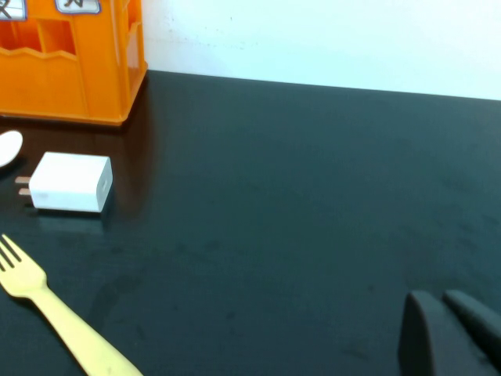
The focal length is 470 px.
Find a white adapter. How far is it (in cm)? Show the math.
Position in the image: (66, 182)
Edge pixels: (61, 210), (66, 153)
Span in pixels = √((66 - 61)² + (210 - 153)²) = 57 px
True span ≈ 5.0 cm
Depth = focal length × true span / span in pixels = 470 × 5.0 / 57 = 41.2 cm
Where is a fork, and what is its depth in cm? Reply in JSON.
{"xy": [23, 278], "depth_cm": 34.4}
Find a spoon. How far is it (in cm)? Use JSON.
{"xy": [11, 140], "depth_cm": 45.4}
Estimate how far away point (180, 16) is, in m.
0.575
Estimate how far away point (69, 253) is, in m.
0.370
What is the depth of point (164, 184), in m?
0.444
